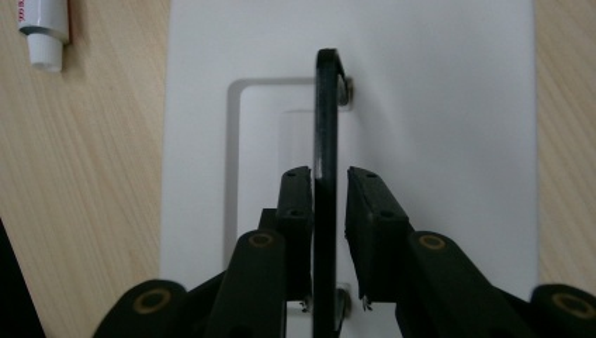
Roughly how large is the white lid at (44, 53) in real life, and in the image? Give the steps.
Real size ≈ 1.8 cm
Opposite edges: (44, 35), (44, 69)
Size in the image = 69 − 35 = 34 px
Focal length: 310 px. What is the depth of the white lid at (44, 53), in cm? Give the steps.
Depth = focal length × real size / size in the image = 310 × 1.8 / 34 = 16.4 cm
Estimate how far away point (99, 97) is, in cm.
18.0
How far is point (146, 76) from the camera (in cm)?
17.8
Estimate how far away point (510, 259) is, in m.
0.160
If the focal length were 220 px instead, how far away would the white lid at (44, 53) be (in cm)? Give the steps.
Depth = focal length × real size / size in the image = 220 × 1.8 / 34 = 11.6 cm
